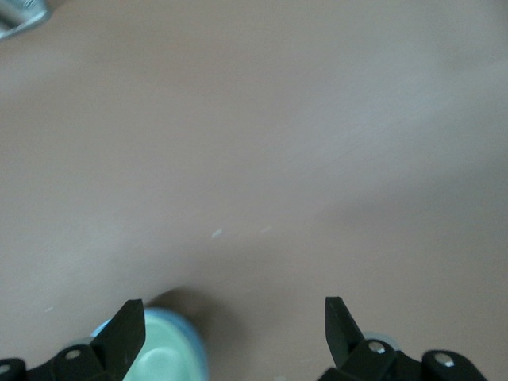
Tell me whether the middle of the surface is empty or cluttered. mostly empty
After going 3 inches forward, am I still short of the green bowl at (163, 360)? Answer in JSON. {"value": true}
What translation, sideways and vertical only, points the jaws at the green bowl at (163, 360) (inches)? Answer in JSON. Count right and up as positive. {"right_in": -3.4, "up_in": -5.5}
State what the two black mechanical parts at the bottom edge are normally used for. grasping objects
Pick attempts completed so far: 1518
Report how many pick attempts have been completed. 1518 pick attempts
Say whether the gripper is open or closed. open
